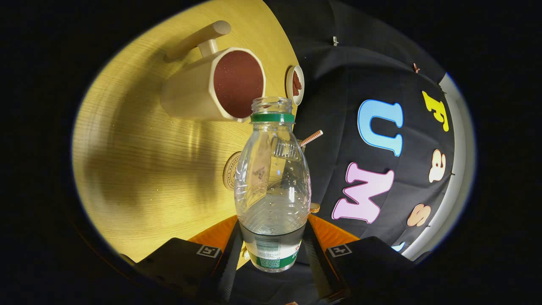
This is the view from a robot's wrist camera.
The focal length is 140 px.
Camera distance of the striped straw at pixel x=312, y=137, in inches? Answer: 13.7 in.
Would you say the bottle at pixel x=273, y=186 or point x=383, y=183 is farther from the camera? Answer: Point x=383, y=183.
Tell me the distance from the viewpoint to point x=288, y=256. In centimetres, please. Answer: 10.3 cm.
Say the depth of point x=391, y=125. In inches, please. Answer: 20.2 in.
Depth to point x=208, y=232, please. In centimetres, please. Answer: 9.3 cm.
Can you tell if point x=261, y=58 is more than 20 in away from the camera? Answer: No.
